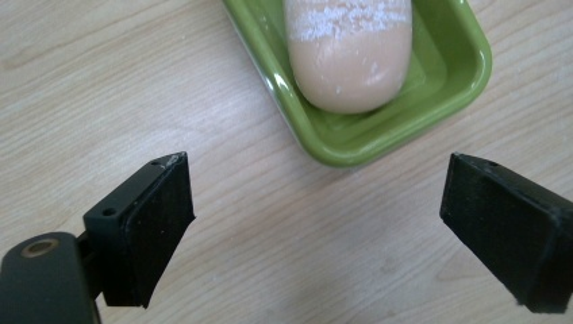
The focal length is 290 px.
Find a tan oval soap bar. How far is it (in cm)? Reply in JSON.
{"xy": [349, 34], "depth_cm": 12.2}
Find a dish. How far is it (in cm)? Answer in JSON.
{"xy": [452, 62], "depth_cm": 14.0}
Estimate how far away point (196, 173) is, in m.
0.166
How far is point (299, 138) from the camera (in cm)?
12.7
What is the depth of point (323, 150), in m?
0.126
